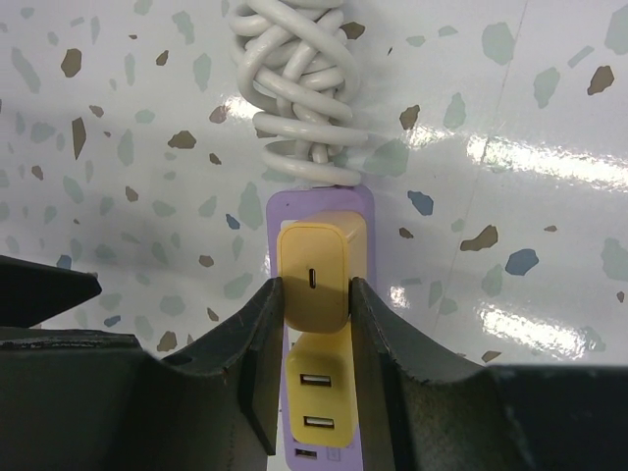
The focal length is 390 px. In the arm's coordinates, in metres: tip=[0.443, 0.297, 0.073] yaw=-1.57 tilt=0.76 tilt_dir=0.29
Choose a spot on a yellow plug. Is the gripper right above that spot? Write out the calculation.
Yellow plug: pixel (316, 265)
Where the gripper would land: (318, 287)
Gap right in the image: about 0.001 m
Gap up in the image: about 0.010 m
Image right, in the arm's axes = (cos(yaw), sin(yaw)) = (cos(-1.57), sin(-1.57)) = (0.001, -1.000)
Image up, in the arm's axes = (-sin(yaw), cos(yaw)) = (1.000, 0.001)
Move = gap right * image right + gap up * image up = 0.001 * (0.001, -1.000) + 0.010 * (1.000, 0.001) = (0.010, -0.001) m
Target = tip + move = (0.443, 0.297) + (0.010, -0.001) = (0.453, 0.296) m
Distance to move = sqrt(0.010^2 + (-0.001)^2) = 0.010 m
Lined up (within 0.02 m)? 0.010 < 0.02, so yes
